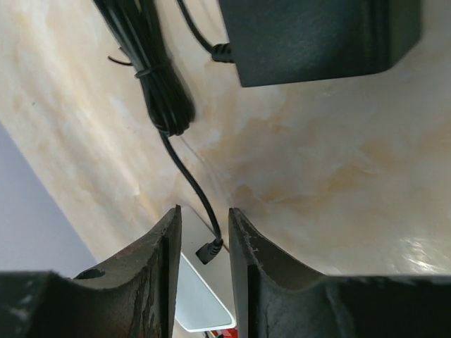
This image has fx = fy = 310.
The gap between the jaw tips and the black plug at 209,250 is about 3 centimetres.
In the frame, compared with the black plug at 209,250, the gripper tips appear higher.
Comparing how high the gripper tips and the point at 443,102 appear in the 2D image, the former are lower.
